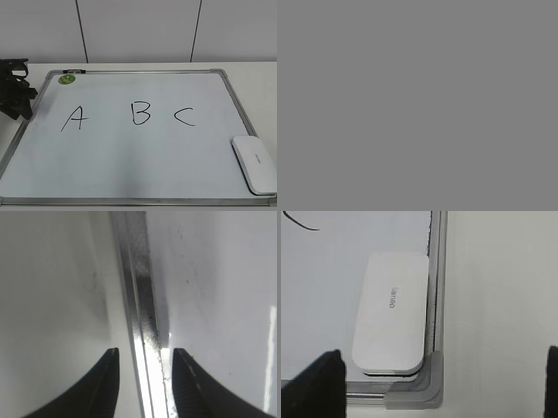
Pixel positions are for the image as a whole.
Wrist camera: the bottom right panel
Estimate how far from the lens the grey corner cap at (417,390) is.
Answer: The depth is 329 millimetres.
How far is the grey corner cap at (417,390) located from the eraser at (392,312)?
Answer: roughly 72 millimetres
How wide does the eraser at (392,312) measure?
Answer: It measures about 61 millimetres.
